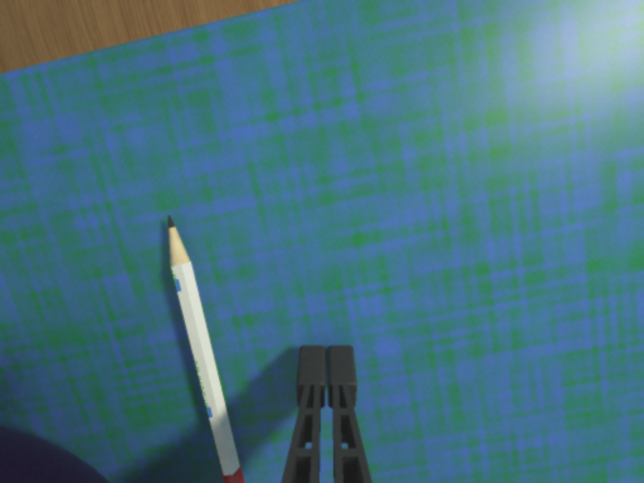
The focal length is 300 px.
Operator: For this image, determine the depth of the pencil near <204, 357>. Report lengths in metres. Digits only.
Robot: 0.120
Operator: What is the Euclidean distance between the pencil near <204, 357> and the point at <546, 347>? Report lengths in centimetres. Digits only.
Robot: 13.9
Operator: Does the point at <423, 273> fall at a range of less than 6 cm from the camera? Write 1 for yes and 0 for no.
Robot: 0
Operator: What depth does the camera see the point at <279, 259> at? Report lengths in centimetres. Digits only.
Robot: 12.0
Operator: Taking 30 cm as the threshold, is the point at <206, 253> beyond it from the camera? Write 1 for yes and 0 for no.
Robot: 0
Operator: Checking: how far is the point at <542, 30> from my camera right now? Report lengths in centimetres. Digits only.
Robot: 10.6
